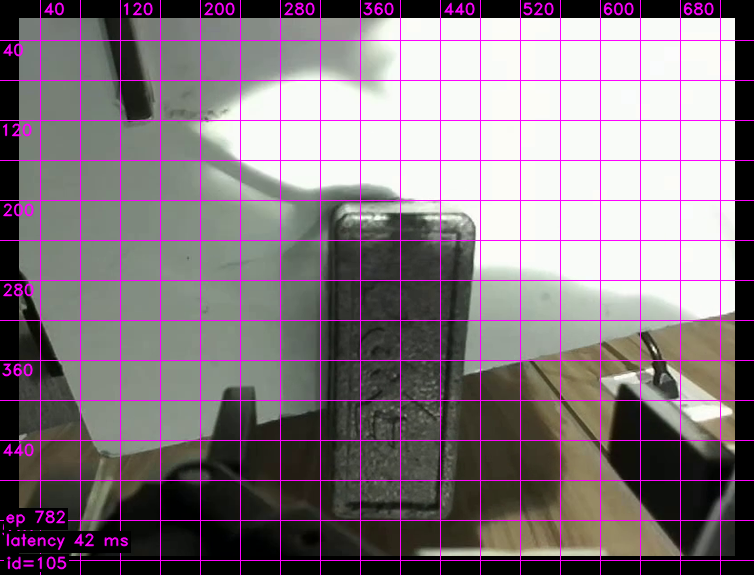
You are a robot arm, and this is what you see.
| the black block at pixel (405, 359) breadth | 4.9 cm. |
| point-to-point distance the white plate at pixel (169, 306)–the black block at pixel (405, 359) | 10.3 cm. |
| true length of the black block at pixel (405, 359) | 12.4 cm. |
